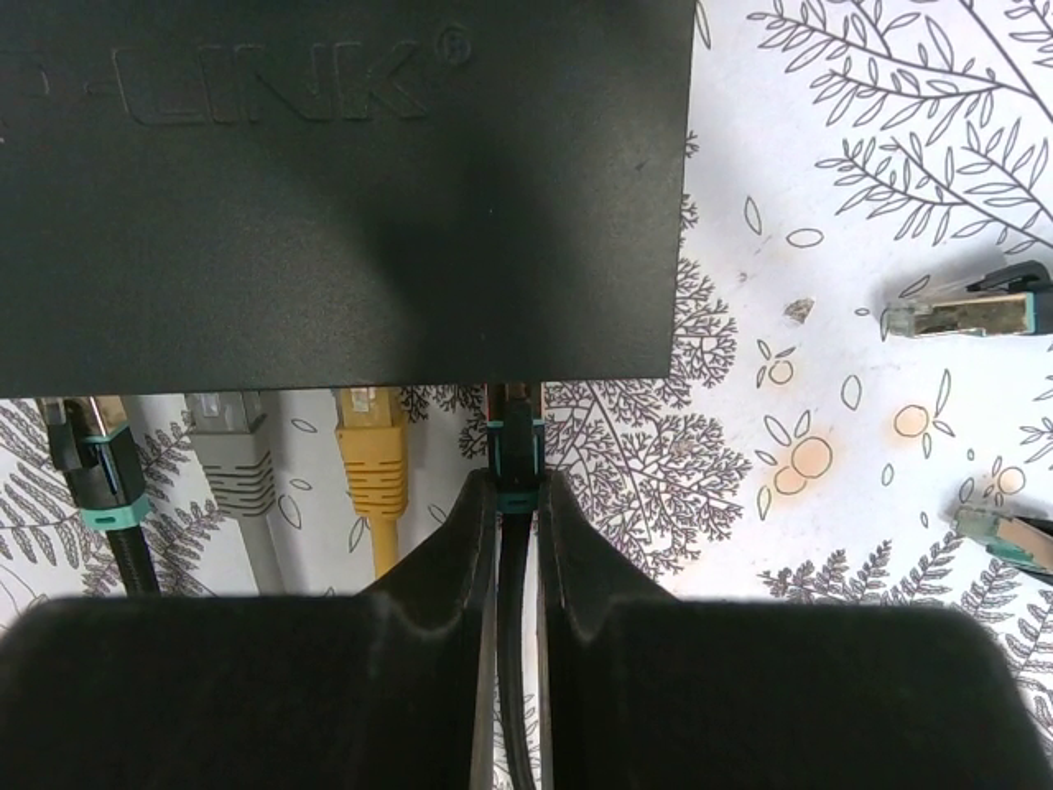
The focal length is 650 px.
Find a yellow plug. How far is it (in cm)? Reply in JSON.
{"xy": [371, 432], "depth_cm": 13.0}
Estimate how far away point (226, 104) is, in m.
0.10
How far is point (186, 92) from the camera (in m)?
0.10
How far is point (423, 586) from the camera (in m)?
0.08
